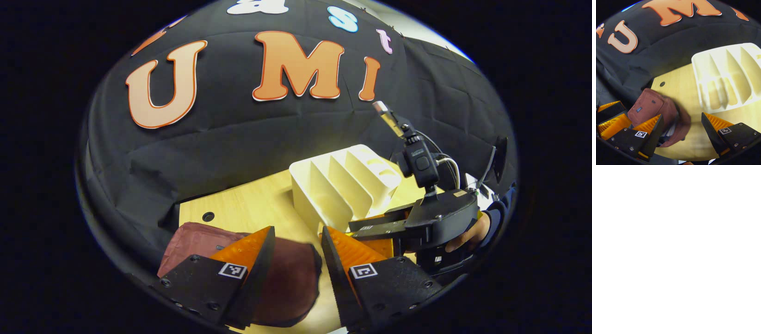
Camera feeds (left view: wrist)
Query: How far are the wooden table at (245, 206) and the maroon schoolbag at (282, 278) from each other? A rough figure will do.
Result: approximately 37 centimeters
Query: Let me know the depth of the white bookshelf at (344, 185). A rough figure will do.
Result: approximately 49 centimeters
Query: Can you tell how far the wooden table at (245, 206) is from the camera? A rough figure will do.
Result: approximately 56 centimeters
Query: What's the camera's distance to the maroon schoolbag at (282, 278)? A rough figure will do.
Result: approximately 25 centimeters
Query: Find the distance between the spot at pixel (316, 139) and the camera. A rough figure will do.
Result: approximately 67 centimeters
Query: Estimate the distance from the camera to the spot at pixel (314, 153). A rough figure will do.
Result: approximately 73 centimeters
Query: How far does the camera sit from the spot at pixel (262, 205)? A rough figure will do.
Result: approximately 56 centimeters
